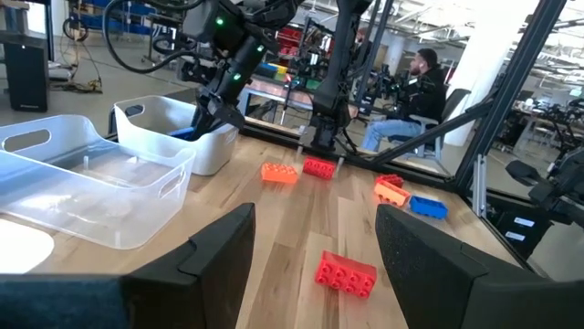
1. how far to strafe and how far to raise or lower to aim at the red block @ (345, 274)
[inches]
1.8 in to the right and 6.5 in down.
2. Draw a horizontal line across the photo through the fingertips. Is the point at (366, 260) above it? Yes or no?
No.
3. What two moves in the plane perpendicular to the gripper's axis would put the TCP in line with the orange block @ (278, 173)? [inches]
1.6 in to the left and 5.6 in down.
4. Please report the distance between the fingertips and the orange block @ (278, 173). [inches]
17.3 in.
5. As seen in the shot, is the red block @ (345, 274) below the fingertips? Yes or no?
Yes.
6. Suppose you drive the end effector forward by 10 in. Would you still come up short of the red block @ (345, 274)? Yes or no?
No.
